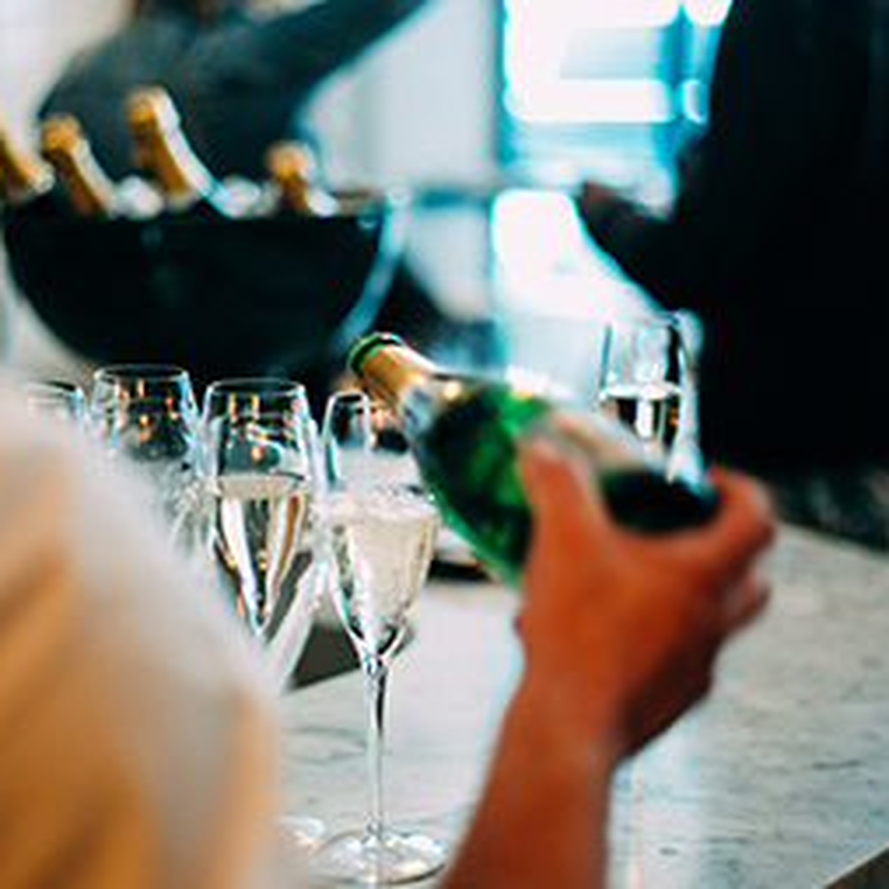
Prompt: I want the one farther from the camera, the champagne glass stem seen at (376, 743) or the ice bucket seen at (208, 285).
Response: The ice bucket

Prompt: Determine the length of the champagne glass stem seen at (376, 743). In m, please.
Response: 0.10m

